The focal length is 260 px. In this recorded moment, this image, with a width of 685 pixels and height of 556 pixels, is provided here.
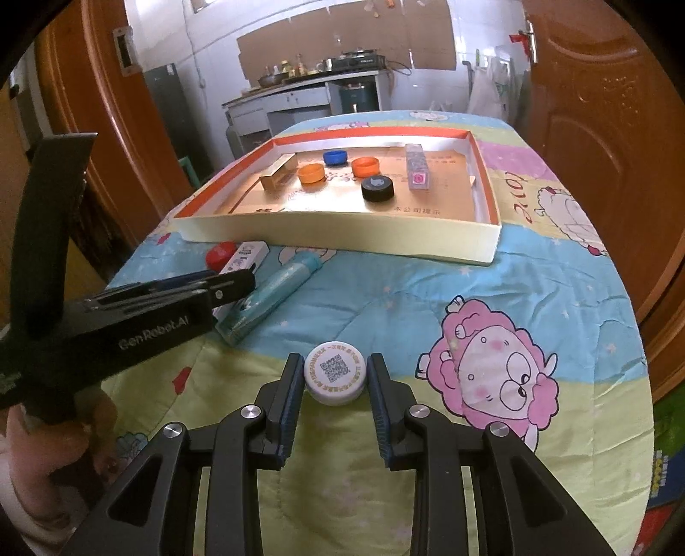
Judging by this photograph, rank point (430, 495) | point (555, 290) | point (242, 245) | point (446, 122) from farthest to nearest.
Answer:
point (446, 122) → point (242, 245) → point (555, 290) → point (430, 495)

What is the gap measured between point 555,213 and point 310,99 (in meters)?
1.748

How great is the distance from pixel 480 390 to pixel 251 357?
12.4 cm

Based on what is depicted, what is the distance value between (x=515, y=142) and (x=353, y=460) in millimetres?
501

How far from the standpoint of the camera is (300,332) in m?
0.150

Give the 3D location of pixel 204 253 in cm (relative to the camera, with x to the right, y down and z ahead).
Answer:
(-12.8, -3.8, 22.9)

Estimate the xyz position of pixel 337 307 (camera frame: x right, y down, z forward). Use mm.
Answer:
(0, 9, 158)

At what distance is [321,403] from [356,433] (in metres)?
0.023

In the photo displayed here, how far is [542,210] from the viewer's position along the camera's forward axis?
0.618 feet

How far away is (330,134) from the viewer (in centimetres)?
33.5

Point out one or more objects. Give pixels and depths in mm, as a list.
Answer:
- white cap (335, 374): 114 mm

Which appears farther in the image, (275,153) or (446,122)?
(446,122)

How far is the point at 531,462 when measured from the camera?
44 mm

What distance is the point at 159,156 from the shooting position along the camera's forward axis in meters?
0.295

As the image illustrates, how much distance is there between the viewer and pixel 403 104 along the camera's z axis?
1.588 m

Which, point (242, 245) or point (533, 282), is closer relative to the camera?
point (533, 282)

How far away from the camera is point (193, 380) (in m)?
0.142

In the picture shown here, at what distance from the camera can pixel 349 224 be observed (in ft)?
0.563
